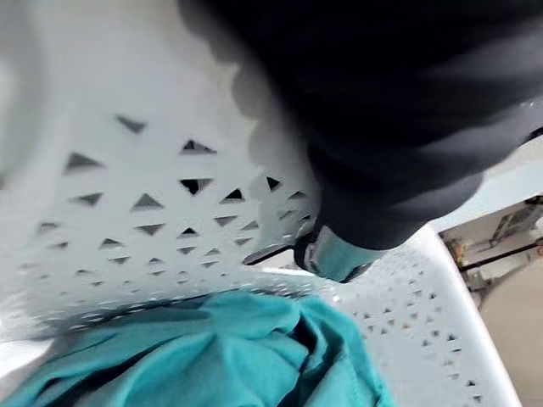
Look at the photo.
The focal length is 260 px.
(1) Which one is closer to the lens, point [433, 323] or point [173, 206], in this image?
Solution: Point [173, 206]
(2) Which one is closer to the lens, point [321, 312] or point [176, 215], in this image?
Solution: Point [176, 215]
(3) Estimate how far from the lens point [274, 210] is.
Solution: ~8.0 centimeters
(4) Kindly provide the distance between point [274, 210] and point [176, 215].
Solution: ~2.9 centimeters
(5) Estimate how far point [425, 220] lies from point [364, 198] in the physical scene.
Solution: ~1.9 centimeters
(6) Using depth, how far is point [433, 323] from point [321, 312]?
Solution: ~7.6 centimeters
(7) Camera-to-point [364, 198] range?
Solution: ~6.6 centimeters
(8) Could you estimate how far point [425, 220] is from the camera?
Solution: ~7.0 centimeters
